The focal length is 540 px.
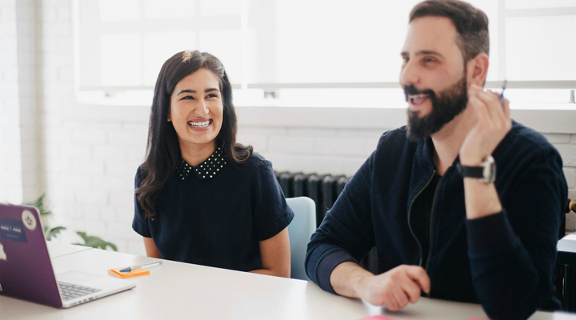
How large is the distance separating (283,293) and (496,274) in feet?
1.52

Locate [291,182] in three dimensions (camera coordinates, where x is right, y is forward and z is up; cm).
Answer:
(2, 260, -11)

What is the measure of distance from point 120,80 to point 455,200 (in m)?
2.45

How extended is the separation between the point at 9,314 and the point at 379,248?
2.94 feet

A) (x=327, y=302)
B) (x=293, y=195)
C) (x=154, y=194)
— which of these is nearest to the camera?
(x=327, y=302)

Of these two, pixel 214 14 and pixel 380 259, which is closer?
pixel 380 259

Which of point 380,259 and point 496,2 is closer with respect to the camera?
point 380,259

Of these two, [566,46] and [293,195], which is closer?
[566,46]

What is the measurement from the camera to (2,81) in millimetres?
3432

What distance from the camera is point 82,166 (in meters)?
3.39

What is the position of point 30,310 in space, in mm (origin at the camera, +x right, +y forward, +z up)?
(-563, 1191, -330)

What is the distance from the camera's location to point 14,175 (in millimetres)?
3494

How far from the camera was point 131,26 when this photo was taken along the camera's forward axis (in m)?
3.15

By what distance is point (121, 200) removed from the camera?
3277 millimetres

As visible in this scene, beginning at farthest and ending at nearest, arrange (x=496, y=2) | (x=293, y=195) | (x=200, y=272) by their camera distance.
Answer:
(x=293, y=195), (x=496, y=2), (x=200, y=272)

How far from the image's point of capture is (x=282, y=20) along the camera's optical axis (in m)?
2.66

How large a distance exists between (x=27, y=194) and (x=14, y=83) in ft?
2.33

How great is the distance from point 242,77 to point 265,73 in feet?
0.49

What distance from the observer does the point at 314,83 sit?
259 centimetres

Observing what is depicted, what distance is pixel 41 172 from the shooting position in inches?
140

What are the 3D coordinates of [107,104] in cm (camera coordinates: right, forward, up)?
(-108, 327, 33)

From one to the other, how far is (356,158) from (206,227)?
958mm

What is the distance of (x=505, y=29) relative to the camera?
7.13 feet
